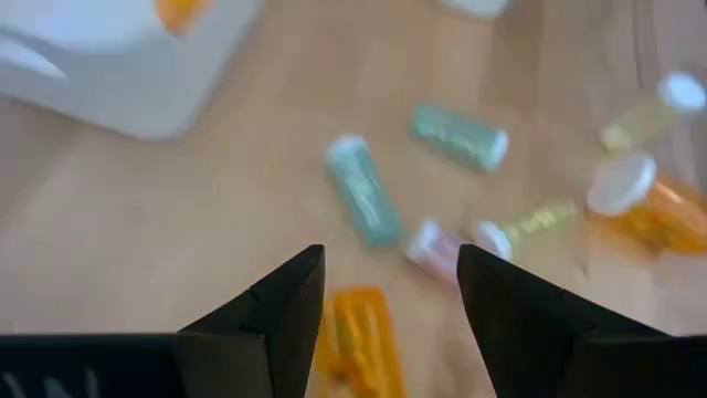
Need the farther of pixel 8,146 and the orange plastic medicine bottle near 356,343 from the camera. Answer in JSON. Answer: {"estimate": "pixel 8,146"}
Need the farther of pixel 504,33 and pixel 533,314 from the camera. Answer in JSON. Answer: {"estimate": "pixel 504,33"}
Need the farther of pixel 621,168 and pixel 662,46 from the camera. Answer in JSON. Answer: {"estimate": "pixel 662,46"}
Need the farther of pixel 584,16 and pixel 285,184 from the camera. Answer in JSON. Answer: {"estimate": "pixel 584,16"}
Quick check: how far is the orange plastic medicine bottle near 356,343 from pixel 533,314 (m)? Answer in JSON. Answer: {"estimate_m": 0.120}
How far is it from pixel 285,184 over to pixel 8,146 (m)? Answer in JSON. Answer: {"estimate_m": 0.156}
